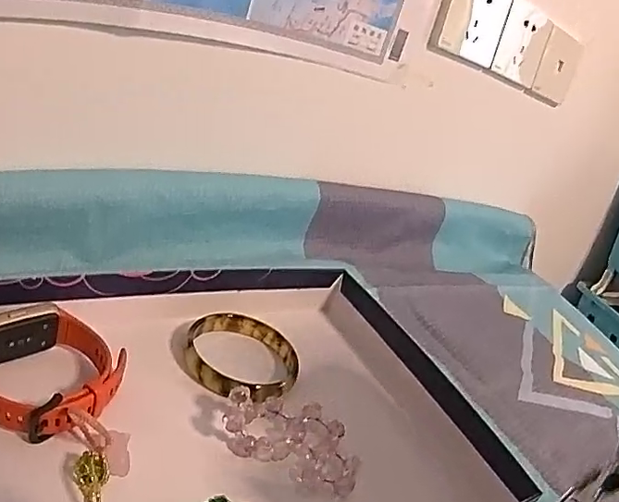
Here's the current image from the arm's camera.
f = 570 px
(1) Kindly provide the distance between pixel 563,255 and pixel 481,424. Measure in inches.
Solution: 26.2in
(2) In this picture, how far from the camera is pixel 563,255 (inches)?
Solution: 33.6in
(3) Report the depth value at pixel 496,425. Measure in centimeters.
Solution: 33.3cm
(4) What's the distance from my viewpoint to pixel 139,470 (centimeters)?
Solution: 20.6cm
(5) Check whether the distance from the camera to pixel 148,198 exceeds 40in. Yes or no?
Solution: no
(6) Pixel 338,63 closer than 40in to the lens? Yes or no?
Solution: yes
